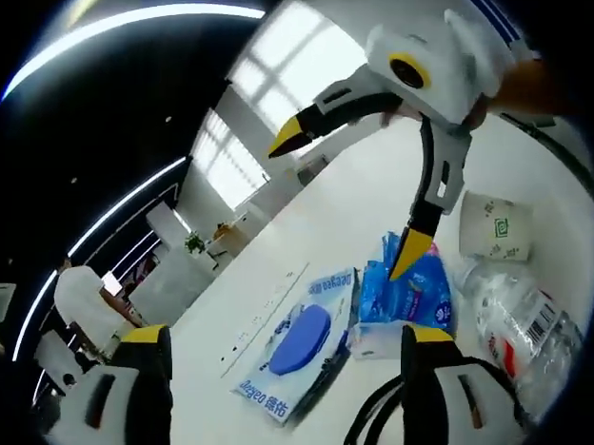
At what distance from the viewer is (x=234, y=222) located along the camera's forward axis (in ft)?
10.43

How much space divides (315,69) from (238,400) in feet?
8.46

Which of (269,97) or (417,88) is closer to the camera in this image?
(417,88)

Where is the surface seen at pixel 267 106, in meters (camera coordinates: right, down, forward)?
(-0.384, -1.611, 2.415)

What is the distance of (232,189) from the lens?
4.12 metres

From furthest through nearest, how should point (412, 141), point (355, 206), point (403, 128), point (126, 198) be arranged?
point (126, 198) > point (403, 128) > point (412, 141) > point (355, 206)

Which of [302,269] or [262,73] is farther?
[262,73]

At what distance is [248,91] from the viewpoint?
93.93 inches

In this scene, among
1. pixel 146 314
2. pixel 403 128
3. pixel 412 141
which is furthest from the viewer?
pixel 403 128

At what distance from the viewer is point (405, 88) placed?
0.09 meters

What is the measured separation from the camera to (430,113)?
0.10 metres

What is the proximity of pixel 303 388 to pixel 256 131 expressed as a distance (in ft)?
10.12

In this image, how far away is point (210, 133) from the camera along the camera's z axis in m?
3.35

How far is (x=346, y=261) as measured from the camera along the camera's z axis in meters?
0.33

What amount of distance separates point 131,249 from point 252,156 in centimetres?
447.4

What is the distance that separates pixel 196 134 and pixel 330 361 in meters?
4.52

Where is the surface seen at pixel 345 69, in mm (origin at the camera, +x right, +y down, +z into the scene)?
(523, -1642, 1647)

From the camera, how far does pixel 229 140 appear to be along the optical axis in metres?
3.22

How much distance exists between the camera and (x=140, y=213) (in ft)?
14.28

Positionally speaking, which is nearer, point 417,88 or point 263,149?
point 417,88

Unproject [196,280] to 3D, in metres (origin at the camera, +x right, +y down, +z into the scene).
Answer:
(-0.525, 0.300, 0.925)

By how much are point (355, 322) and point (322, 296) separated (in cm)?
8.4

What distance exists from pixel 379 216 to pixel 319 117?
28.4 cm
